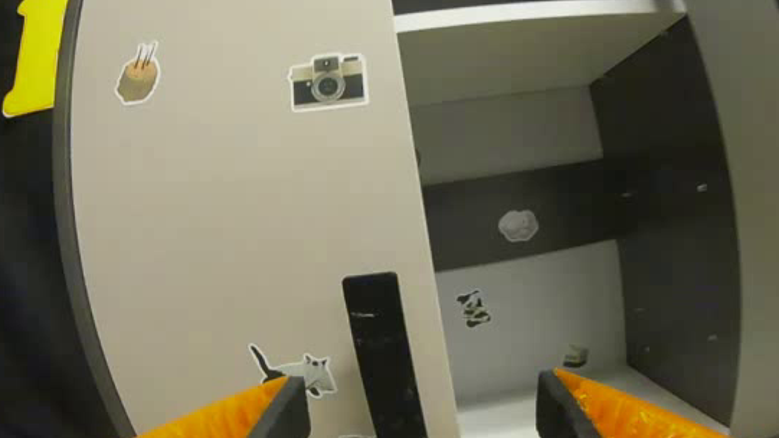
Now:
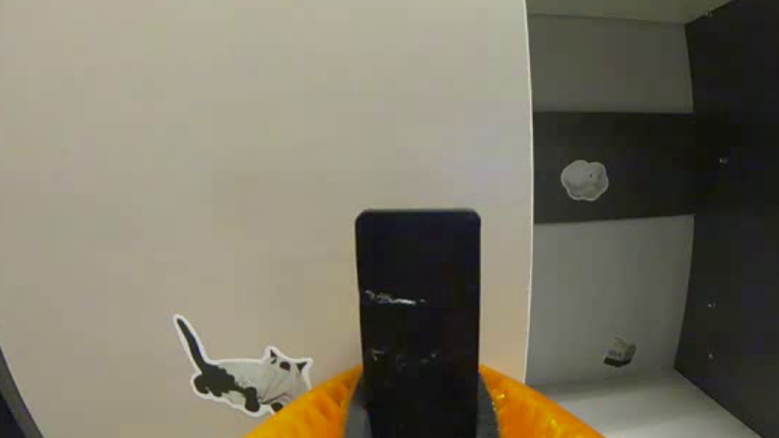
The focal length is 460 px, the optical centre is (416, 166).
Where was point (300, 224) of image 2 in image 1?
[311, 283]
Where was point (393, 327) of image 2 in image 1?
[364, 326]
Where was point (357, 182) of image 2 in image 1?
[338, 258]
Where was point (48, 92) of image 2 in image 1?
[140, 219]
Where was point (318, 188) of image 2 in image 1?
[319, 263]
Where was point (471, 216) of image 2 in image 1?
[390, 272]
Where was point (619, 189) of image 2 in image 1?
[548, 229]
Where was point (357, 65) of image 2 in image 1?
[329, 198]
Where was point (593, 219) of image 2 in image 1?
[533, 254]
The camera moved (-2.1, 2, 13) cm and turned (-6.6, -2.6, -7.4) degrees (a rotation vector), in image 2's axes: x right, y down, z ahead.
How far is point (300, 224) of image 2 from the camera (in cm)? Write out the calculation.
Match in image 1: (311, 283)
Lens distortion: too large to triangulate
Estimated depth ≈ 13.8 cm
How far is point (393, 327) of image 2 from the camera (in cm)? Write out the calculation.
Match in image 1: (364, 326)
Lens distortion: too large to triangulate
Estimated depth ≈ 10.3 cm
